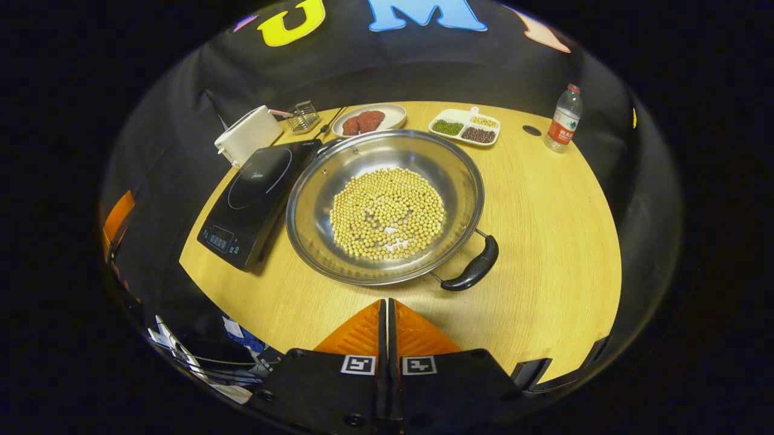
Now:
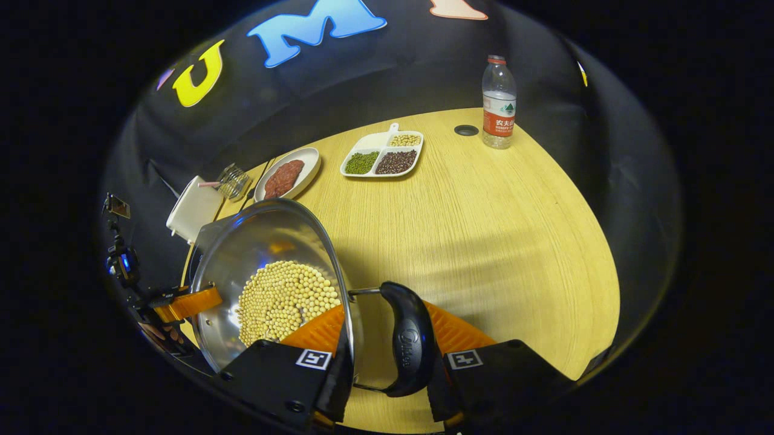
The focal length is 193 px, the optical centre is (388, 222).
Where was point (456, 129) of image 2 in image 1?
[523, 127]
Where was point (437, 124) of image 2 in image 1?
[509, 118]
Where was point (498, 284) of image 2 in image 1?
[547, 239]
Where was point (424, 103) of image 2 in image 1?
[500, 98]
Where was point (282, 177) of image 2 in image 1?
[365, 120]
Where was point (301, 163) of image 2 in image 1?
[382, 114]
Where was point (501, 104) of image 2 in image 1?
[568, 120]
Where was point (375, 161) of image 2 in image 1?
[460, 129]
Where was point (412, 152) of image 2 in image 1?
[491, 132]
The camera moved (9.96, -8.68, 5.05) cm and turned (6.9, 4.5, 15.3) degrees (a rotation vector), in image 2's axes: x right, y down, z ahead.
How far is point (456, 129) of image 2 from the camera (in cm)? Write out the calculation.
In image 1: (523, 127)
Lens distortion: too large to triangulate
Depth by eye ≈ 38.0 cm
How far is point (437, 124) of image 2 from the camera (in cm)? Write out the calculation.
In image 1: (509, 118)
Lens distortion: too large to triangulate
Depth by eye ≈ 41.5 cm
